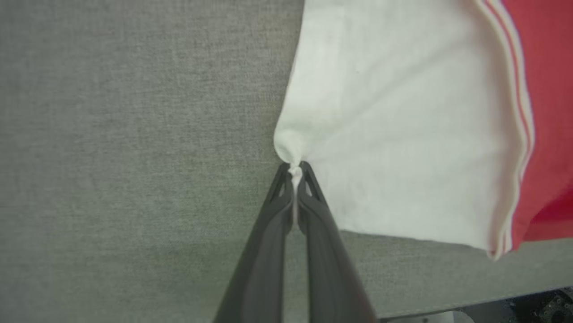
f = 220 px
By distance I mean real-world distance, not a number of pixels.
Question: Next, the distance between the point at x=76, y=273 and the point at x=480, y=134.
Answer: About 23 cm.

Question: Estimate the camera's range to the point at x=103, y=42.
Answer: About 10 cm.

Question: Is the point at x=201, y=215 in excess of 24 cm from the lens?
Answer: No.

Question: distance camera the point at x=76, y=273
Answer: About 11 cm.

Question: Estimate the distance from the camera to the point at x=103, y=52.
Answer: About 10 cm.

Question: How far are the point at x=103, y=42 and the point at x=231, y=46 from each other?
Answer: About 6 cm.

